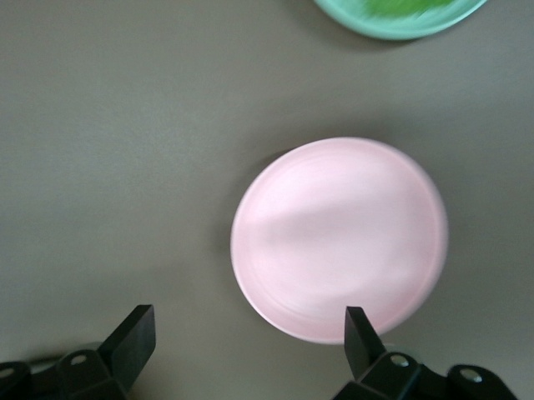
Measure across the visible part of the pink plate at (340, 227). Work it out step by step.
Real size ≈ 21.3 cm
Edge pixels: (232, 265), (445, 213)
Size in the image = sqrt((445 - 232)^2 + (265 - 213)^2) = 219 px
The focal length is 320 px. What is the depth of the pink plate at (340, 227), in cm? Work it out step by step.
Depth = focal length * real size / size in the image = 320 * 21.3 / 219 = 31.1 cm
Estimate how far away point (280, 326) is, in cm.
31.6
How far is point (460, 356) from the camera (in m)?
0.35
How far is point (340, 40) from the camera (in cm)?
28.9
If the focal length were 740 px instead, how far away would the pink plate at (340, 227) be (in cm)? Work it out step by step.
Depth = focal length * real size / size in the image = 740 * 21.3 / 219 = 72.0 cm
